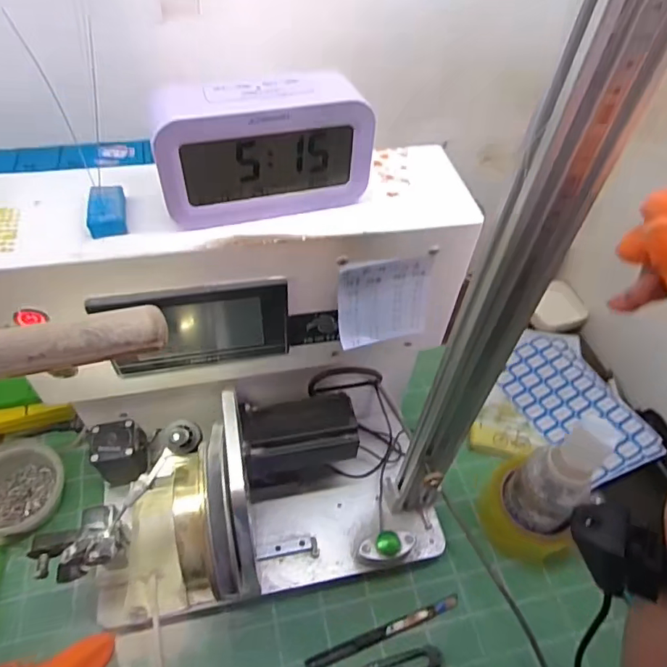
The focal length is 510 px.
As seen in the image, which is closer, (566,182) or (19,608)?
(566,182)

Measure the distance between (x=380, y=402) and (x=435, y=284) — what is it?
23.0 cm

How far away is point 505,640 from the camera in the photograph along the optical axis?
19.41 inches

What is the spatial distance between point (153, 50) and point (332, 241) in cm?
30.2

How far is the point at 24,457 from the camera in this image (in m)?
0.581

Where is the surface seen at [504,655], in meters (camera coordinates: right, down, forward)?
(0.163, 0.308, 0.487)

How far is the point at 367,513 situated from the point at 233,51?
496 mm

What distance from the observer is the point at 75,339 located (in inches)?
9.90

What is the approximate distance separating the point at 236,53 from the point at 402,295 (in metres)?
0.305

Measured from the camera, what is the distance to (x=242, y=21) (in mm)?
483

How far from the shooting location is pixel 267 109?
29.6 centimetres

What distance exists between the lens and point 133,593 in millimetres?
473

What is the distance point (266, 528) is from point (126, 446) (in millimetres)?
165

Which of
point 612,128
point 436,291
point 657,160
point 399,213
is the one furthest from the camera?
point 657,160

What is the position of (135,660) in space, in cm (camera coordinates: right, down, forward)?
(-18.6, 30.7, 47.9)

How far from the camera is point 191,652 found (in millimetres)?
478

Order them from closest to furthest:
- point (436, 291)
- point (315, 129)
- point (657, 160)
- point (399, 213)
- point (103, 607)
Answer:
point (315, 129) < point (399, 213) < point (436, 291) < point (103, 607) < point (657, 160)

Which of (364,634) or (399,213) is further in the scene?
(364,634)

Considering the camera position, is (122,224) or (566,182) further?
(122,224)

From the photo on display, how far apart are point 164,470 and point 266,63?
1.319 feet

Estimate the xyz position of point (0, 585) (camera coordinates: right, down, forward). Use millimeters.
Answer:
(-330, 250, 505)

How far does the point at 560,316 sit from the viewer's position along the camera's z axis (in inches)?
29.46

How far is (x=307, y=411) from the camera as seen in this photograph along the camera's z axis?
50.2cm
